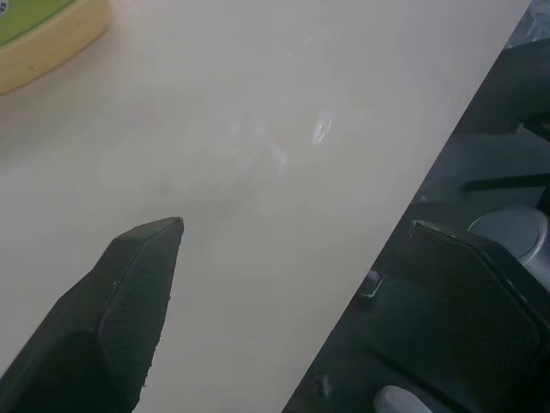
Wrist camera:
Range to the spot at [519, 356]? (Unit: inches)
2.4 in
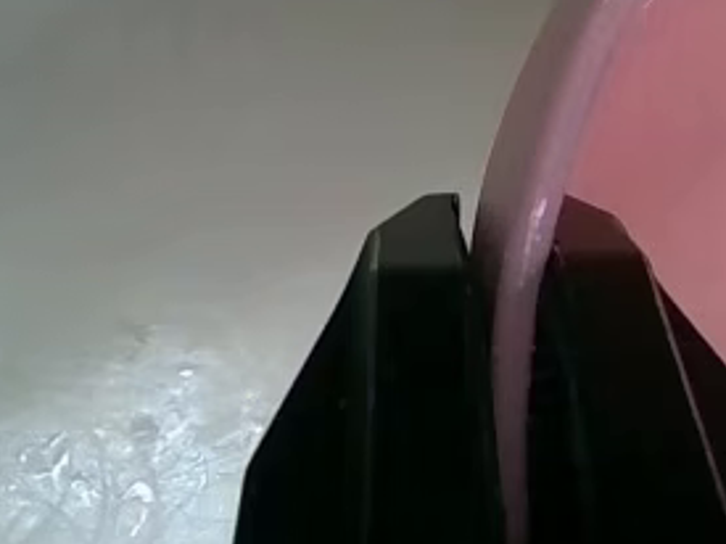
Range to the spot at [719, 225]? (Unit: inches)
4.9 in
